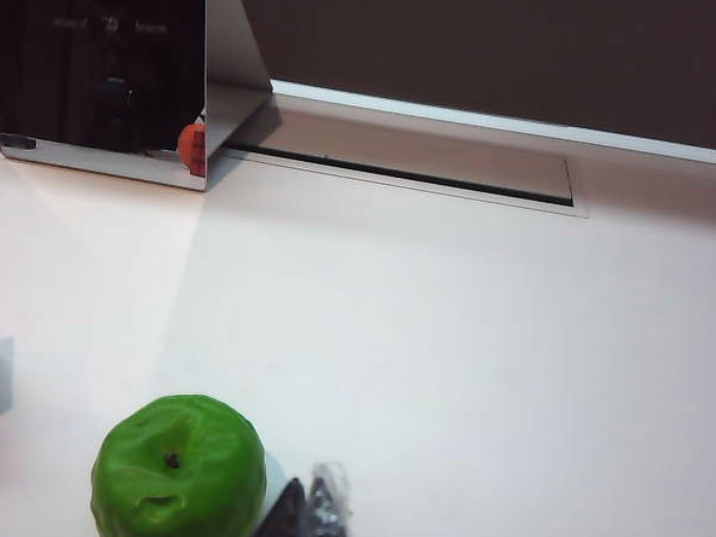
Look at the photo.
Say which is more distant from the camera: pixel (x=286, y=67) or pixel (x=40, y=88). pixel (x=286, y=67)
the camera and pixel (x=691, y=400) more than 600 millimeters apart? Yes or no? no
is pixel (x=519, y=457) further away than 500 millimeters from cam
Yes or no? no
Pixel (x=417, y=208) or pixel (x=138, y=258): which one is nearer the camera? pixel (x=138, y=258)
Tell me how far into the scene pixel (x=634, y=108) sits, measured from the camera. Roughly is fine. 604 millimeters
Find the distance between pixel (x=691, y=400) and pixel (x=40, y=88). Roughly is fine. 575 millimeters
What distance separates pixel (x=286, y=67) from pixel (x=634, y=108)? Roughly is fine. 391 millimeters
